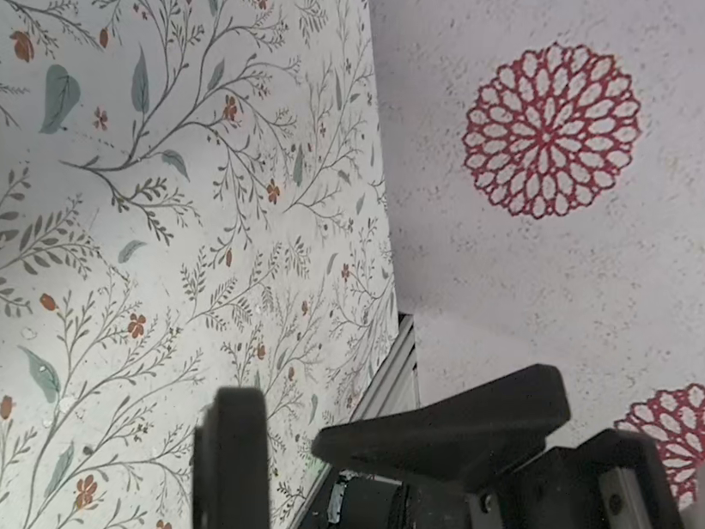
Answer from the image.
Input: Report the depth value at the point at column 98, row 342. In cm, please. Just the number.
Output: 27.9
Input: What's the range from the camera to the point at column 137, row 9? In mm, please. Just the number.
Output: 317
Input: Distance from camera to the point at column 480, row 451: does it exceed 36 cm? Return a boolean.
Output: False
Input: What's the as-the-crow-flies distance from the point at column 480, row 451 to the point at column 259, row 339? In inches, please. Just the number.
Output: 10.4
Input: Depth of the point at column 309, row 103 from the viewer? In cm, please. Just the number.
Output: 51.5
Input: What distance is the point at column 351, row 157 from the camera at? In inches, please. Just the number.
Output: 23.9
